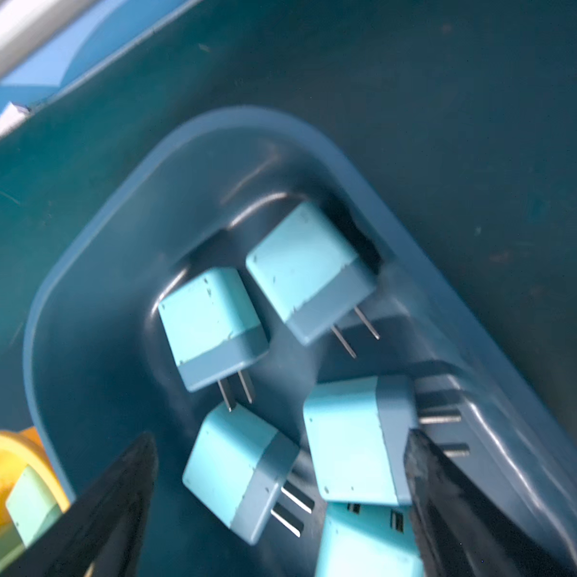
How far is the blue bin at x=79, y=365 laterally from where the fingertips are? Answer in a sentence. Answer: It's 9.9 cm to the left.
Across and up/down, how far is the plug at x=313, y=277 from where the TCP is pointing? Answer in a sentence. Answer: That's 1.1 cm to the right and 2.8 cm up.
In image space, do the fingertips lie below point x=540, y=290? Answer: Yes.
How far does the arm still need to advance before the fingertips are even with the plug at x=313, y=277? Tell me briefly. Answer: Looks like 5.5 cm.
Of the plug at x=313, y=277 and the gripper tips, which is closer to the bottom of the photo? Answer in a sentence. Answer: The gripper tips are nearer the bottom of the photo than the plug at x=313, y=277.
